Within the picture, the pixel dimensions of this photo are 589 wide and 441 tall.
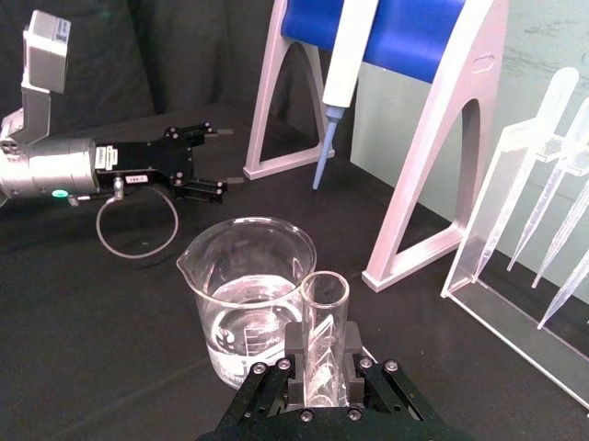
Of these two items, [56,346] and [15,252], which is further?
[15,252]

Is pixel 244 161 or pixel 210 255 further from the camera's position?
pixel 244 161

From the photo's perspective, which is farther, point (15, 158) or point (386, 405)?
point (15, 158)

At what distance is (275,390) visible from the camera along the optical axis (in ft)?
0.410

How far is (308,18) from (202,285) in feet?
1.114

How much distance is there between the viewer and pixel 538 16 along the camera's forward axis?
0.570m

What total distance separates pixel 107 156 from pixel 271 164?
0.270 m

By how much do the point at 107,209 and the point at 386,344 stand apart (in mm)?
402

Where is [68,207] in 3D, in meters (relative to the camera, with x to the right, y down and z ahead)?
(-0.315, -0.020, 0.504)

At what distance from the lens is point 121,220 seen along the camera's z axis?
481 millimetres

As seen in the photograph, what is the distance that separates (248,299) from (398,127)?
69.5 centimetres

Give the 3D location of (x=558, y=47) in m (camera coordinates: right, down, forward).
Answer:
(0.414, -0.273, 0.563)

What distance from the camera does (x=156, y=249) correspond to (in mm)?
437

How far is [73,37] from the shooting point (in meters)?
0.632

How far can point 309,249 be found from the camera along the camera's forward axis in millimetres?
271

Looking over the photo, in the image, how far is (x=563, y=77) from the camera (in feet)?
0.800

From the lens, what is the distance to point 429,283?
0.406m

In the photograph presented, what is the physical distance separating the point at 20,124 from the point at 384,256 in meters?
0.356

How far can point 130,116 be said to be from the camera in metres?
0.758

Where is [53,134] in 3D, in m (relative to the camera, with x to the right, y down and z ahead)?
(-0.471, -0.171, 0.706)

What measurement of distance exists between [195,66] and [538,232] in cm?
76.4

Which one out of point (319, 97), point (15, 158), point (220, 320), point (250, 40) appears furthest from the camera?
point (250, 40)

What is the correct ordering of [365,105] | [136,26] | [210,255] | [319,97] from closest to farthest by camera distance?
[210,255], [319,97], [136,26], [365,105]
